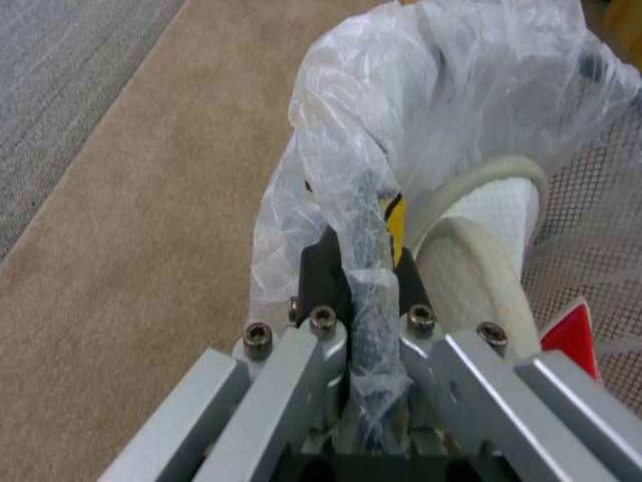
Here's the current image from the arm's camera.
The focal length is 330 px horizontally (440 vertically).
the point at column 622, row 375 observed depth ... 18.6 centimetres
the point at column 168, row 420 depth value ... 6.7 centimetres
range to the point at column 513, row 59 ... 12.9 centimetres
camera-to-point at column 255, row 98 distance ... 61.3 centimetres
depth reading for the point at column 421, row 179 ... 14.5 centimetres
